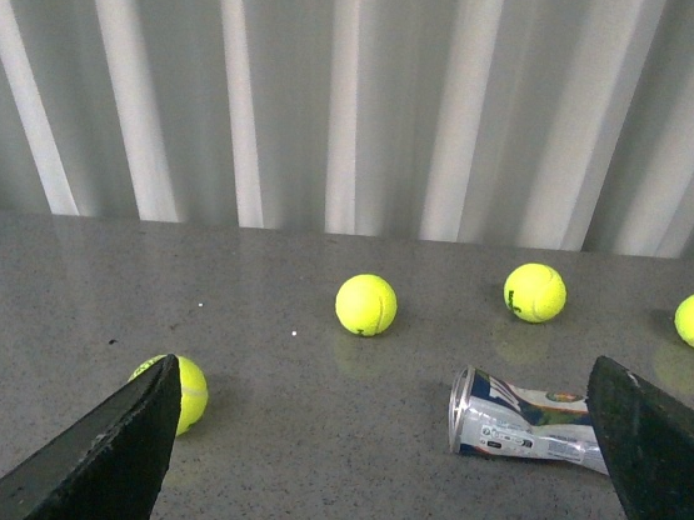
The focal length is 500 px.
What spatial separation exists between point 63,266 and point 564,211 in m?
0.701

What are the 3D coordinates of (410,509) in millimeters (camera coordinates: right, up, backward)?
(49, -191, -377)

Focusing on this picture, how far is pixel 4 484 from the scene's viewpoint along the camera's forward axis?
2.51 inches

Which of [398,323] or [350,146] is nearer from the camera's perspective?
[398,323]

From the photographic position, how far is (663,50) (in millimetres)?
640

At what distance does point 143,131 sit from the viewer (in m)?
0.700

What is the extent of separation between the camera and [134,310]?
574 mm

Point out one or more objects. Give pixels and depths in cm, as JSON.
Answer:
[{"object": "can", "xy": [523, 423], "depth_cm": 38.8}]

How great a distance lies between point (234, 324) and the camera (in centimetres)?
56.4

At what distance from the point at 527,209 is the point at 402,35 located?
312 millimetres

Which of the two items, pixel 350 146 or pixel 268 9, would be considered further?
pixel 350 146

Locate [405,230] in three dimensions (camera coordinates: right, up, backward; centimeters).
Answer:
(9.0, 4.5, -77.7)

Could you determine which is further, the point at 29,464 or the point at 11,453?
the point at 11,453

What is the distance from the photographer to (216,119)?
698mm

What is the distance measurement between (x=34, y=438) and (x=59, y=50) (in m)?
0.520

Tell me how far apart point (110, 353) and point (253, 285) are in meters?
0.190

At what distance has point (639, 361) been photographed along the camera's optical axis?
0.557 metres

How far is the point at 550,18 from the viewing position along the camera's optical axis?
624mm
